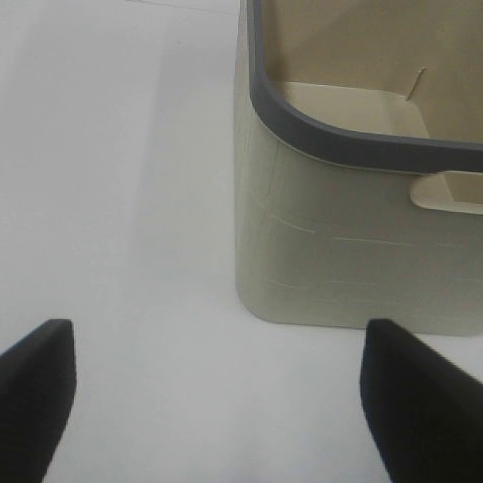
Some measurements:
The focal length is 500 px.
The gap between the jaw tips and the beige bin @ (371, 253) is about 20.8 centimeters.
